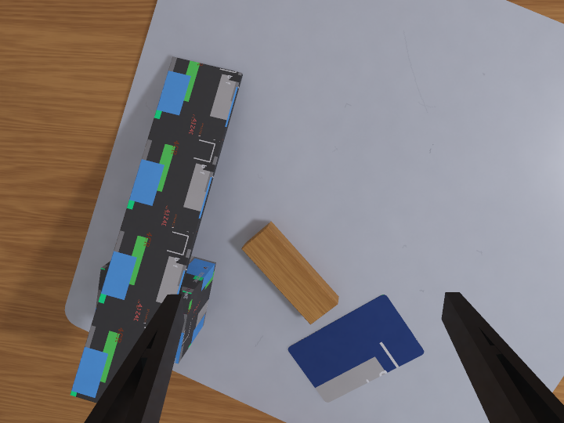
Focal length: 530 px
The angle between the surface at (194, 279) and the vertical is 0 degrees.
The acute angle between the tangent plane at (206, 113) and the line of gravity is 67 degrees.
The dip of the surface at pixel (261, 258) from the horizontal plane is 0 degrees.
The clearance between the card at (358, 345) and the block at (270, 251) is 1 centimeter.
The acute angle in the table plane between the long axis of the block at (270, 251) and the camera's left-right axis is 48 degrees.
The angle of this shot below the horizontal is 73 degrees.
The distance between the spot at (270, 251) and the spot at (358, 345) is 10 centimeters.
